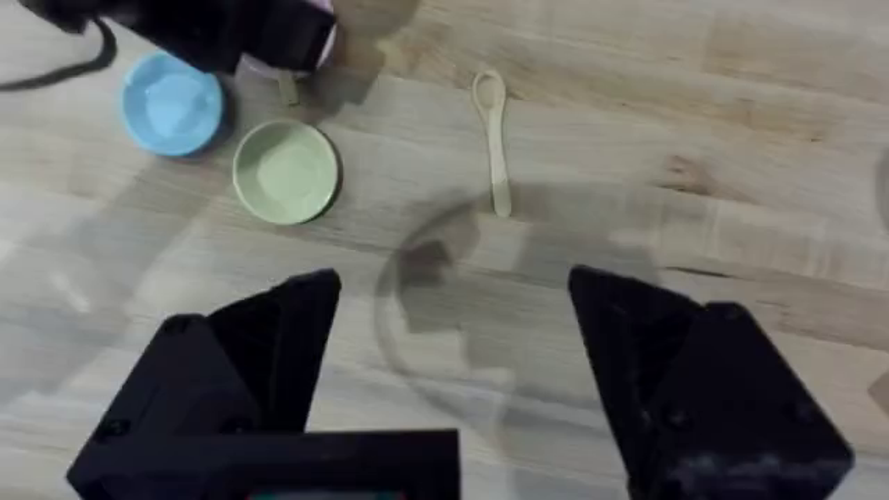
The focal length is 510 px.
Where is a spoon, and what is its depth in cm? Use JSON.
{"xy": [489, 85], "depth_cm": 38.3}
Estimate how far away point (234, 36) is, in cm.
26.1
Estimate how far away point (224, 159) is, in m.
0.394
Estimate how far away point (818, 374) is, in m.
0.390
